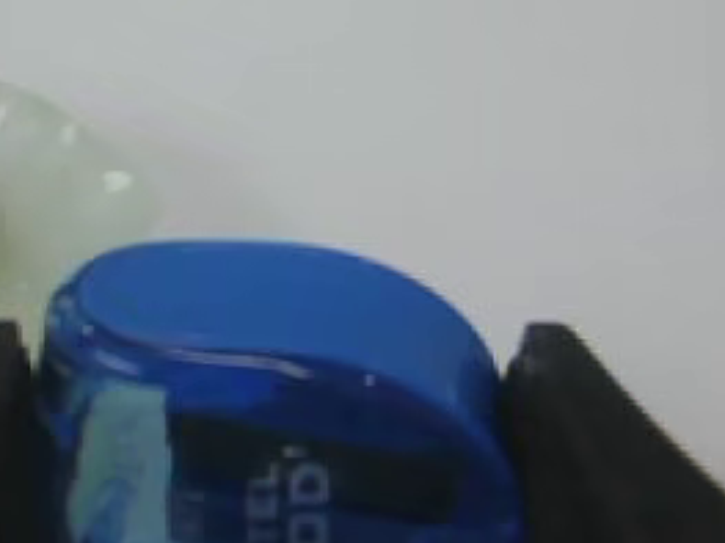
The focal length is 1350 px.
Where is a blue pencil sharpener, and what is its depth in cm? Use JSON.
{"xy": [285, 505], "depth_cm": 10.5}
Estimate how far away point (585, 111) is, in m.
0.60
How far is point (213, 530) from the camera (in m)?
0.11
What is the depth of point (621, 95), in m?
0.61
